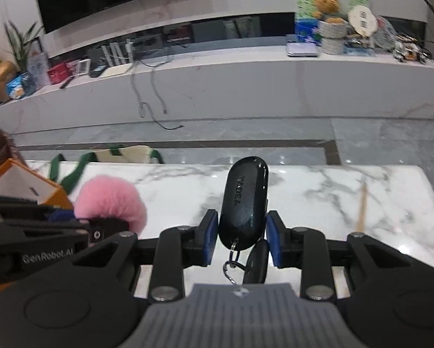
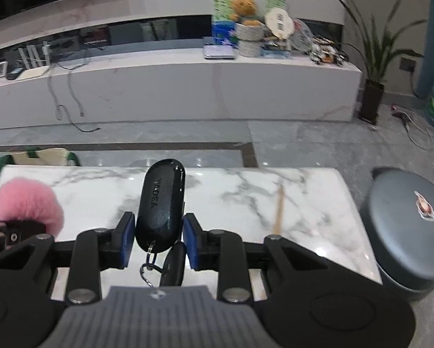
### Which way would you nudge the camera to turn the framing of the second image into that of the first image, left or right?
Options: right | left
left

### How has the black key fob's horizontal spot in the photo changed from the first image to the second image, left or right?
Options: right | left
left

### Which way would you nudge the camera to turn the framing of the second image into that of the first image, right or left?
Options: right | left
left

